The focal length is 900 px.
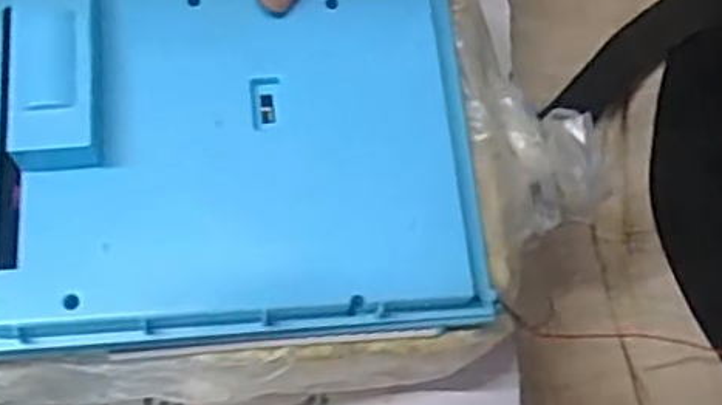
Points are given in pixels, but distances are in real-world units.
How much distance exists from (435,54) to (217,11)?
2.86 inches

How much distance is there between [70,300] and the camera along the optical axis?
25.0 cm

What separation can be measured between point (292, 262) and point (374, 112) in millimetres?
58

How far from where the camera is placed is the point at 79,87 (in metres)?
0.255

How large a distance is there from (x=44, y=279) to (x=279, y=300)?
6.7 cm

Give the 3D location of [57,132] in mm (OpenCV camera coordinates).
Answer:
(-86, -20, 252)

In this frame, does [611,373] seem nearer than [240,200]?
No

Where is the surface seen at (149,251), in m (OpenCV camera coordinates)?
(-0.062, 0.014, 0.260)

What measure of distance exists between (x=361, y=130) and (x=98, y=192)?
3.29 inches

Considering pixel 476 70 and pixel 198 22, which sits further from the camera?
pixel 476 70

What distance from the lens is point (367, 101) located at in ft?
0.952

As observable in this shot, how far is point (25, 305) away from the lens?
0.248 m

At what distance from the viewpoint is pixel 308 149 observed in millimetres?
280

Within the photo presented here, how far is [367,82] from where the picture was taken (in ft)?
0.957

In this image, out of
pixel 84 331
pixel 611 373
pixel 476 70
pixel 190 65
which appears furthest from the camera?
pixel 611 373

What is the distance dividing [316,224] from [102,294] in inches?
2.58

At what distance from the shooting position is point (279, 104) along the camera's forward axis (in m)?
0.282

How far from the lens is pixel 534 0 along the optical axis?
434 mm

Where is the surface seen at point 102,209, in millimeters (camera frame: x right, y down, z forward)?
(-76, 2, 261)

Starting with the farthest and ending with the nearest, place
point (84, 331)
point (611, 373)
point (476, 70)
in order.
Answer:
point (611, 373) > point (476, 70) > point (84, 331)

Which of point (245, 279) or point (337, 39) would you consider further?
point (337, 39)

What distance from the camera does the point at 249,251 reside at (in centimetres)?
26.5

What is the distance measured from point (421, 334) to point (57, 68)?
0.135 meters
